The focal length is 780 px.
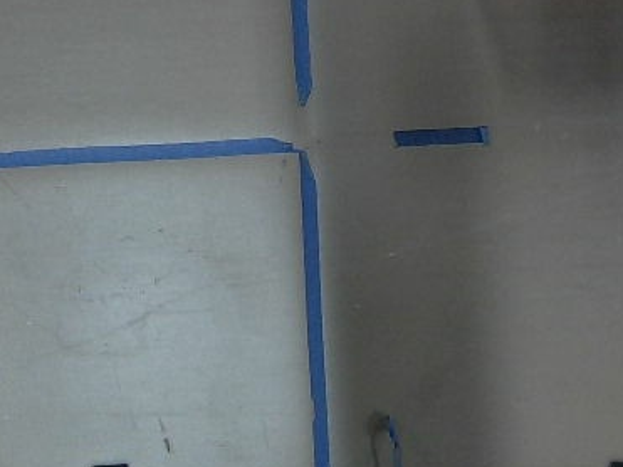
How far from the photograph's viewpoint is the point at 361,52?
0.487 metres

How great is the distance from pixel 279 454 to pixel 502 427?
0.493 feet

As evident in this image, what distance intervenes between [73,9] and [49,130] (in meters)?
0.077

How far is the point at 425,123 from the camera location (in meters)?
0.494

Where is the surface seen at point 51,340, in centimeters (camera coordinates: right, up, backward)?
(-17.0, -6.9, -51.2)

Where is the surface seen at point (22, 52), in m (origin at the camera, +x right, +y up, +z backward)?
(-0.181, 0.113, -0.483)

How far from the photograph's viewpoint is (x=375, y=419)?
52.4 centimetres

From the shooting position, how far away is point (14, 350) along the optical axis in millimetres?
513

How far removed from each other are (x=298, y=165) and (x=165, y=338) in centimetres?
14.3

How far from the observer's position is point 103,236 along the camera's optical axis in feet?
1.648

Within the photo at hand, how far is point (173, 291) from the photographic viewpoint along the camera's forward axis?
0.509 meters

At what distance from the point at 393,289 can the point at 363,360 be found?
51 mm

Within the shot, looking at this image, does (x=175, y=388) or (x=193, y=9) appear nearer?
(x=193, y=9)

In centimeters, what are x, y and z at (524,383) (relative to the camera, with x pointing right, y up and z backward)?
(14.2, -10.0, -52.2)

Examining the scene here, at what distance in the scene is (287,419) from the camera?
523 millimetres

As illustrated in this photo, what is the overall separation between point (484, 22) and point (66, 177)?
28.3cm

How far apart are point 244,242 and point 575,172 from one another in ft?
0.716

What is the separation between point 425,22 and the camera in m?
0.484

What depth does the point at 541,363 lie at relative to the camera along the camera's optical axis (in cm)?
52.0

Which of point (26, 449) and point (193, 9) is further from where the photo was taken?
point (26, 449)

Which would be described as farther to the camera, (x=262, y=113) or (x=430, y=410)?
(x=430, y=410)
